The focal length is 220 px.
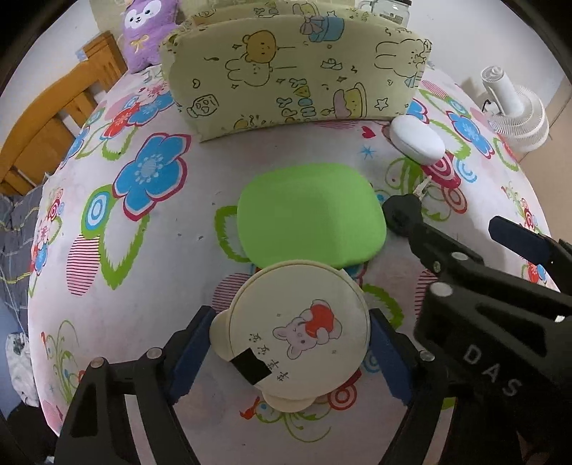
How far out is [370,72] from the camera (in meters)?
0.116

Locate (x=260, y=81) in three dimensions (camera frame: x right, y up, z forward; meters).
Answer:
(-0.019, 0.114, 0.116)

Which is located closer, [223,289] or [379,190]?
[223,289]

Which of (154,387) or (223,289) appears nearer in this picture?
(154,387)

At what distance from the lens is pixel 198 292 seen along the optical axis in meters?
0.123

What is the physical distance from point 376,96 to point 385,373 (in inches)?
7.65

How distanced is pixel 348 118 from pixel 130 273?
0.217 m

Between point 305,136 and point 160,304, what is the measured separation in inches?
6.45

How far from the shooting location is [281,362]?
3.89 inches

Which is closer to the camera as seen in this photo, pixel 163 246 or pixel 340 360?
pixel 340 360

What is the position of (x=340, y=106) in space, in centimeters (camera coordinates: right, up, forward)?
(4.2, 11.8, 14.9)

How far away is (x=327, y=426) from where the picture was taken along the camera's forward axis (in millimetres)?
97

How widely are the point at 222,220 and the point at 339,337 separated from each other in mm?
99

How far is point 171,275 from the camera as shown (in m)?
0.126

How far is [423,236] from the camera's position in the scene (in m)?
0.099

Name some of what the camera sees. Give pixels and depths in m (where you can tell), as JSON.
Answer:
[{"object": "wooden chair", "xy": [53, 128]}, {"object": "green rounded lid", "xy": [310, 214], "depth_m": 0.130}, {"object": "cream round lid", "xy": [297, 333], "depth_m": 0.101}]

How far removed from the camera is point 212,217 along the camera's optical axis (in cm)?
13.8

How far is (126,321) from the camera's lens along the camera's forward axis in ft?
0.378
